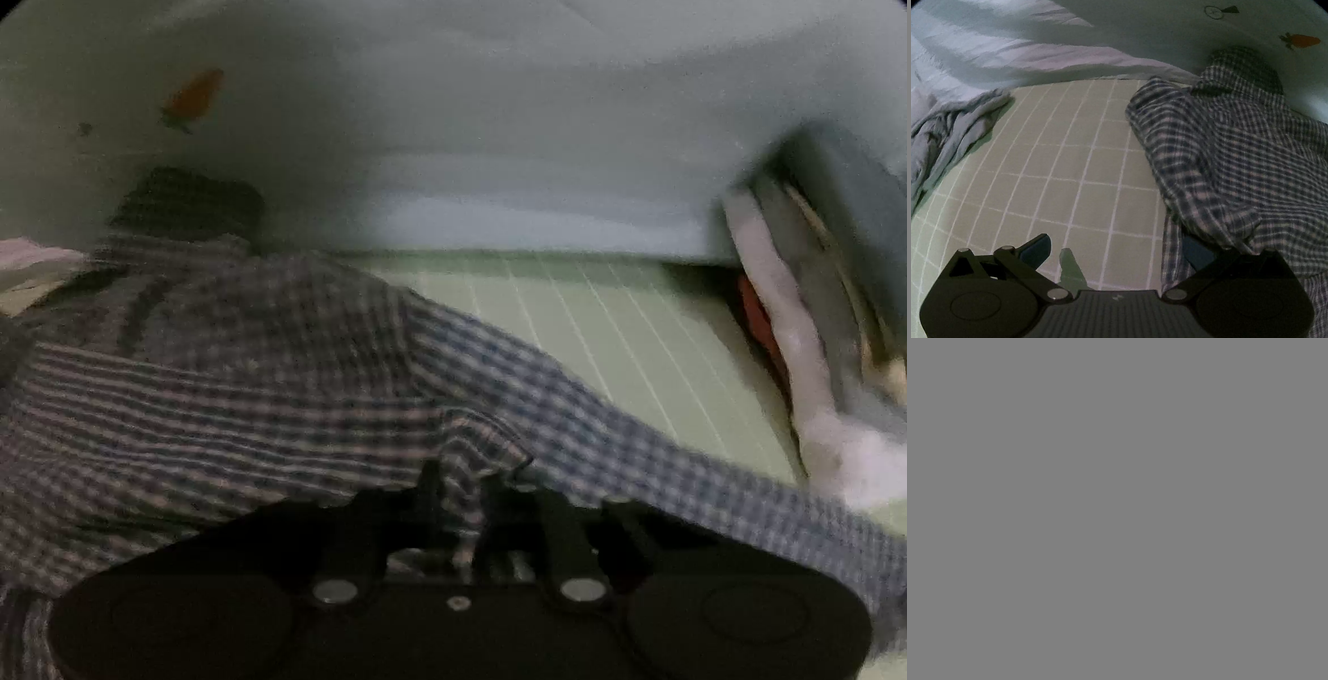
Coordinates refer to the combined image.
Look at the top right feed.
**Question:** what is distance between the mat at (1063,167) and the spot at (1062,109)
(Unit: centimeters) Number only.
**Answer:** 10.7

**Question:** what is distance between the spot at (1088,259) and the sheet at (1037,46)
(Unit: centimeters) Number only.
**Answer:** 33.7

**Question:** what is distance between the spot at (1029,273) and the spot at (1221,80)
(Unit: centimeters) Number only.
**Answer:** 32.7

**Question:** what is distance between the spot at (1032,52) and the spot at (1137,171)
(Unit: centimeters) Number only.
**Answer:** 28.1

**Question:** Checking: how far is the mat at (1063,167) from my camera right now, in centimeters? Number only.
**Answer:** 21.0

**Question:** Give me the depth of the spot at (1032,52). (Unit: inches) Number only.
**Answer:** 11.1

